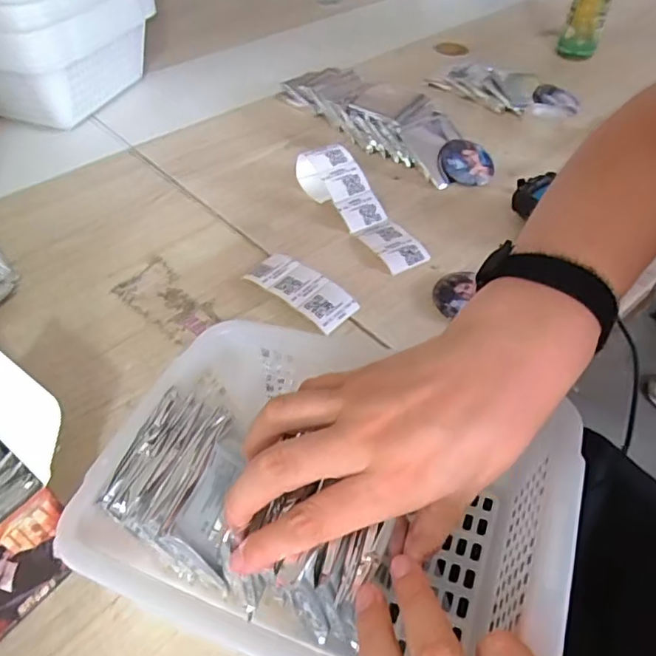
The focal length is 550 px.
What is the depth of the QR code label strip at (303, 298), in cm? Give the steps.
Endpoints: (262, 261), (346, 320)
Physical size ≈ 10.3 cm
Size in pixels = √((346 − 262)² + (320 − 261)²) = 103 px
Depth = focal length × physical size / size in pixels = 550 × 10.3 / 103 = 55.0 cm
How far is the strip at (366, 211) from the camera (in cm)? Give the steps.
Endpoints: (308, 151), (404, 271)
Physical size ≈ 17.4 cm
Size in pixels = √((404 − 308)² + (271 − 151)²) = 154 px
Depth = focal length × physical size / size in pixels = 550 × 17.4 / 154 = 62.1 cm
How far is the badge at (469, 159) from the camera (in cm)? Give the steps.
Endpoints: (437, 162), (493, 162)
Physical size ≈ 7.1 cm
Size in pixels = 493 − 437 = 56 px
Depth = focal length × physical size / size in pixels = 550 × 7.1 / 56 = 69.7 cm
